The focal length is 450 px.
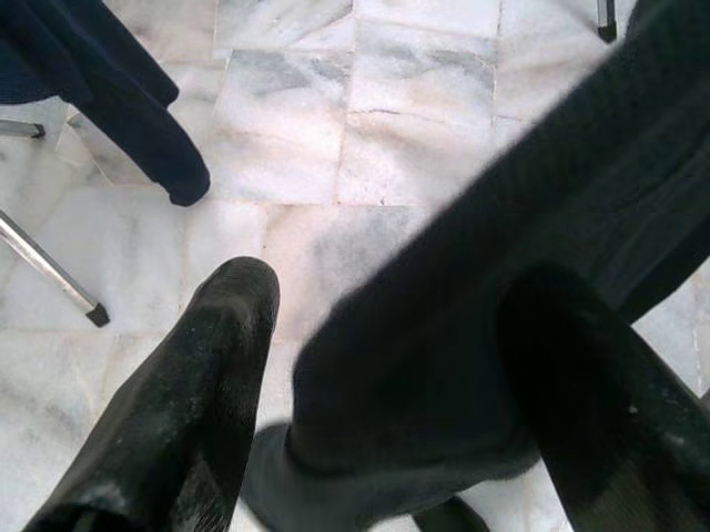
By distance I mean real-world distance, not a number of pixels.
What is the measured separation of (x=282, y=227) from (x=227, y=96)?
32.2 centimetres

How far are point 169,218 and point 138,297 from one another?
0.152 m

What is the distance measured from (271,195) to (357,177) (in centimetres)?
15.9

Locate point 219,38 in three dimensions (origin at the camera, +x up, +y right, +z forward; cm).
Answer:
(49.2, -29.9, 95.5)

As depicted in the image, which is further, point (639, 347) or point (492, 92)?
point (492, 92)

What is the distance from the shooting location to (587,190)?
80mm

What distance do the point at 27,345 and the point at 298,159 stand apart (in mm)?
566

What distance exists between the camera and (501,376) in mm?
90

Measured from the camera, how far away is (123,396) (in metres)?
0.061

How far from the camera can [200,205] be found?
818 millimetres

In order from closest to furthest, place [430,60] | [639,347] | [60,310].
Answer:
[639,347] → [60,310] → [430,60]

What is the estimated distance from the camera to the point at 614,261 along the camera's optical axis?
9.8cm

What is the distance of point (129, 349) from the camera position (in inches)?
28.85

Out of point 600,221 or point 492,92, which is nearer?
point 600,221

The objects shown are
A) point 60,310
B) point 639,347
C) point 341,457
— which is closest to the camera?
point 639,347

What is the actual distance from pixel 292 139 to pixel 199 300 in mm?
816

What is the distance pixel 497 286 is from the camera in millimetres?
86

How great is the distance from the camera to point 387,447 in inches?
3.69

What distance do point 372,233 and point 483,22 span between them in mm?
515

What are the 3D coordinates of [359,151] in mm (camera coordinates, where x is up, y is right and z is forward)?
(214, 3, 830)

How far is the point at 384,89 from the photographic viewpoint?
0.873 meters

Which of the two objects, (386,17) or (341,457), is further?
(386,17)

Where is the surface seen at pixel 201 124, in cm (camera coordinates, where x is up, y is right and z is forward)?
(28.2, -30.9, 88.1)
